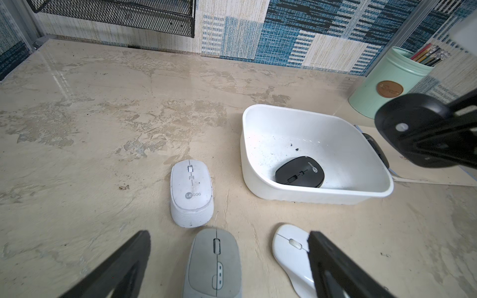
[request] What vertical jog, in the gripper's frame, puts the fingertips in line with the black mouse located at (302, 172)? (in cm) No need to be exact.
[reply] 7 centimeters down
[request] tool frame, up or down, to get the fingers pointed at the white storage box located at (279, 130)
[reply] Down
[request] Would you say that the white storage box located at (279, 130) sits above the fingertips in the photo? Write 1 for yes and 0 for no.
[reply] 1
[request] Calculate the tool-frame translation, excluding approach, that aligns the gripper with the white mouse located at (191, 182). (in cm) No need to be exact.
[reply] 5 centimeters to the left, 6 centimeters down
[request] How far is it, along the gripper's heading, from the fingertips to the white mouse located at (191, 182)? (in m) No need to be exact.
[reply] Roughly 0.12 meters
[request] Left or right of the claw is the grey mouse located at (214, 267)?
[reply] Left
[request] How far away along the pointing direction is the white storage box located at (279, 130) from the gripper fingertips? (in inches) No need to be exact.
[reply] Roughly 10 inches
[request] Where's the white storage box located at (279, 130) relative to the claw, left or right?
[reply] Right
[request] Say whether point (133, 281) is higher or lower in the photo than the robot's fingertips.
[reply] Lower
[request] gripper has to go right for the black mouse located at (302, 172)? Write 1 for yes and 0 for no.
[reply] 1
